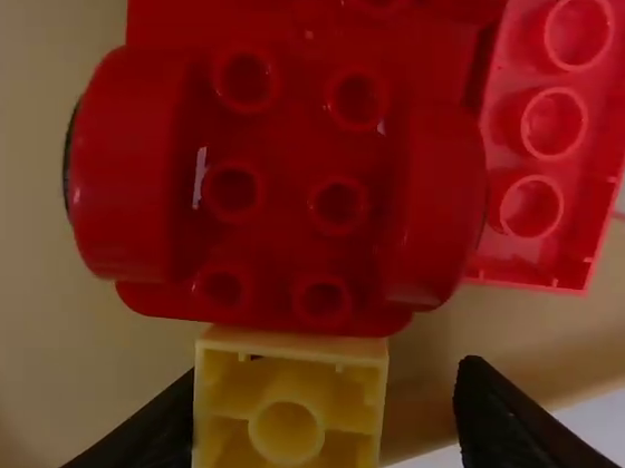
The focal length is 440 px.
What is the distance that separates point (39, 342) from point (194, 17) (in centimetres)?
7.3

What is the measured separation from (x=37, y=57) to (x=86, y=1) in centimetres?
1.3

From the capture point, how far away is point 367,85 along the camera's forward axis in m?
0.059

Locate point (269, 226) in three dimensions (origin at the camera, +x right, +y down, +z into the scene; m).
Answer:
(-0.006, -0.001, 0.066)

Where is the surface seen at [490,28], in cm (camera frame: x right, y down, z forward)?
(2.9, -3.3, 6.8)

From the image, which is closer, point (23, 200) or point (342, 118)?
point (342, 118)

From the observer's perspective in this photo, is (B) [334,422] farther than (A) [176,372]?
No

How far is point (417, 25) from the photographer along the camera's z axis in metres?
0.061

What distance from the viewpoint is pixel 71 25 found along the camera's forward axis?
7.8cm

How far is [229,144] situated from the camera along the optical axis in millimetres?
63

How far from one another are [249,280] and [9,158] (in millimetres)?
53

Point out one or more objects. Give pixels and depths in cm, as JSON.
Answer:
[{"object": "yellow block", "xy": [285, 429], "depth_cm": 7.1}]

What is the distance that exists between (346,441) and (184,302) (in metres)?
0.035

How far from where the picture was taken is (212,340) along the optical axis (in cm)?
7.1

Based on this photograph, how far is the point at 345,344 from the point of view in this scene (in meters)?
0.071

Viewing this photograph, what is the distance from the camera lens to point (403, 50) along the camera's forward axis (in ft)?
0.202

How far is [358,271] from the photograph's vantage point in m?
0.067
